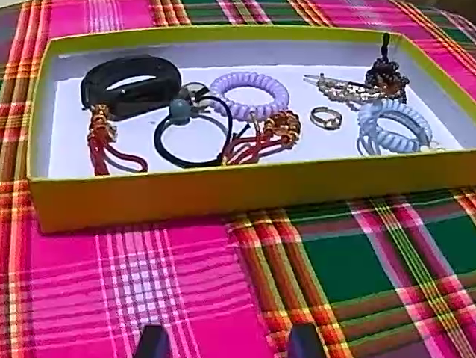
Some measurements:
depth from camera for the black elastic at (102, 84)
(Unit: mm) Approx. 270 mm
Is the black elastic at (102, 84) more than 90 mm wide, edge to edge? No
